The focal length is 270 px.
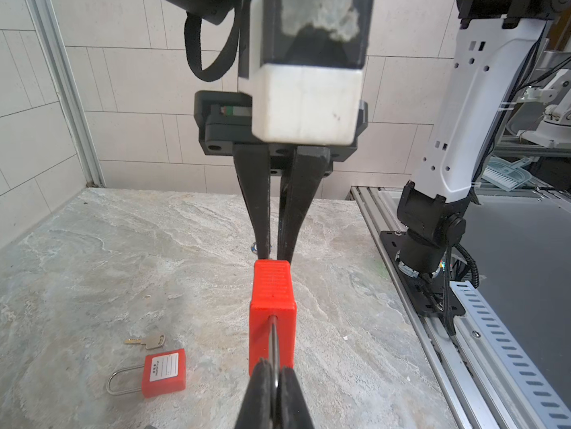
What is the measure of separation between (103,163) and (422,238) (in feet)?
2.639

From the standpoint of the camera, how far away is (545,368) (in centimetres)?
36.4

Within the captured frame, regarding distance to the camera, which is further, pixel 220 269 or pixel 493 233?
pixel 493 233

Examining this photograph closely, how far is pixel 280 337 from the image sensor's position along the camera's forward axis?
118 millimetres

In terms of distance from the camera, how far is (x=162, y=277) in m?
0.444

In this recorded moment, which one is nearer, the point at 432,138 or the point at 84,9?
the point at 432,138

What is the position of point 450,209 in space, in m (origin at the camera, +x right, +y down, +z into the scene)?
(0.235, -0.006, 0.407)

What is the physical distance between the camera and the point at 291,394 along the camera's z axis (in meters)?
0.076

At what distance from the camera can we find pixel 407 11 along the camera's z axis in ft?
1.927

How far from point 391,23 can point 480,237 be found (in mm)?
463

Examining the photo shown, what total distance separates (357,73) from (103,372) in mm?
400

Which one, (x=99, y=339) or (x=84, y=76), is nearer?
(x=99, y=339)

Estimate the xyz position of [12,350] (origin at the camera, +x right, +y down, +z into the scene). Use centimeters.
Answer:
(-35.7, 16.5, 32.1)

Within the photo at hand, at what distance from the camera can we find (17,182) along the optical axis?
520 mm

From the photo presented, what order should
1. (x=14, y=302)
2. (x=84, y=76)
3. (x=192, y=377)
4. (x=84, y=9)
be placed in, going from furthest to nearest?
(x=84, y=76), (x=84, y=9), (x=14, y=302), (x=192, y=377)

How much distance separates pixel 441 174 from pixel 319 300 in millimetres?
243

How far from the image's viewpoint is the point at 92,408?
0.913 feet

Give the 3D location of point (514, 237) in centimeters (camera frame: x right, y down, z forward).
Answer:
(48.6, 4.6, 61.2)

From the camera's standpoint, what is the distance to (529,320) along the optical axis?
428mm

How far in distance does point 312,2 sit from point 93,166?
84.1cm

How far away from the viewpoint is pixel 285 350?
0.394 feet

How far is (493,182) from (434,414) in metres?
0.730

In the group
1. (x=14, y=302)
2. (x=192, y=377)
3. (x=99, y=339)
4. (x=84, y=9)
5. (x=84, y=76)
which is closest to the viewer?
(x=192, y=377)
